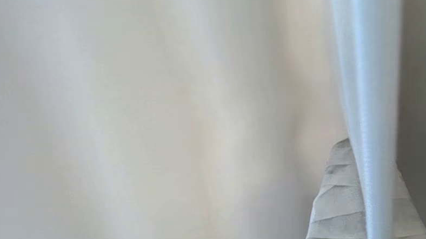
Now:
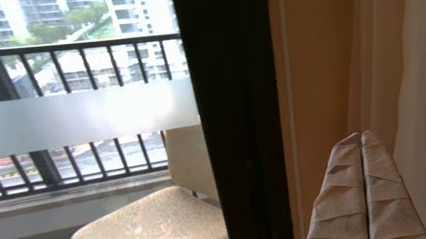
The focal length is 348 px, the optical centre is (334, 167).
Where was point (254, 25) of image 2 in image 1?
out of view
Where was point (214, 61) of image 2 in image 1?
out of view
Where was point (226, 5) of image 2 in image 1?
out of view
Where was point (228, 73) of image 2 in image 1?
out of view
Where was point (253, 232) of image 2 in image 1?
out of view
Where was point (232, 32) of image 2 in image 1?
out of view
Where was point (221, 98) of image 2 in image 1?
out of view
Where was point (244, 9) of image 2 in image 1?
out of view
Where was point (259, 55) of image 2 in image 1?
out of view
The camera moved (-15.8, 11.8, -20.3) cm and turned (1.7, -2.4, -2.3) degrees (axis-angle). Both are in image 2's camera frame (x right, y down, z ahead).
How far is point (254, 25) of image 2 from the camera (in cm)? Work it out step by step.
In image 1: out of view, so can't triangulate
Estimated depth ≈ 44.9 cm
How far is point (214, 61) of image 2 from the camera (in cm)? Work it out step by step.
In image 1: out of view, so can't triangulate
Estimated depth ≈ 47.1 cm
